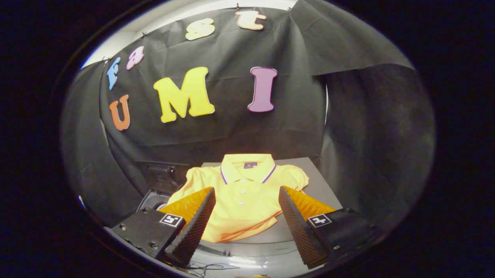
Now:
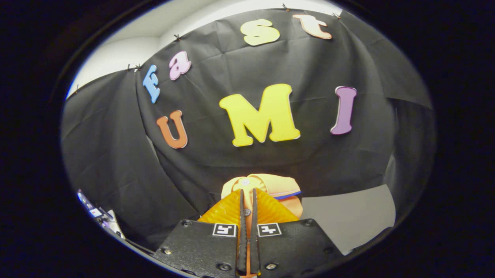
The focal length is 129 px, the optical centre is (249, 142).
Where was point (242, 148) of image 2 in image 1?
[168, 124]
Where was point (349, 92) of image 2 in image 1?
[267, 72]
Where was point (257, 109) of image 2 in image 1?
[180, 88]
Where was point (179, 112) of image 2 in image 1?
[126, 96]
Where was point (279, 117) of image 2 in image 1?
[196, 94]
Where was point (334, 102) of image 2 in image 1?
[250, 81]
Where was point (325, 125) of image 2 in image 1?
[242, 103]
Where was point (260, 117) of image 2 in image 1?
[181, 95]
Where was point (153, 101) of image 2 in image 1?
[110, 88]
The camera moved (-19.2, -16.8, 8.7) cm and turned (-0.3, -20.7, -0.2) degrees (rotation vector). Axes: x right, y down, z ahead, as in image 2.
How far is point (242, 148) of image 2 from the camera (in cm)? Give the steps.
Match in image 1: (168, 124)
Lens distortion: too large to triangulate
Estimated depth: about 73.2 cm
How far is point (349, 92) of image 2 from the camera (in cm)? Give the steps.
Match in image 1: (267, 72)
Lens distortion: too large to triangulate
Estimated depth: about 46.6 cm
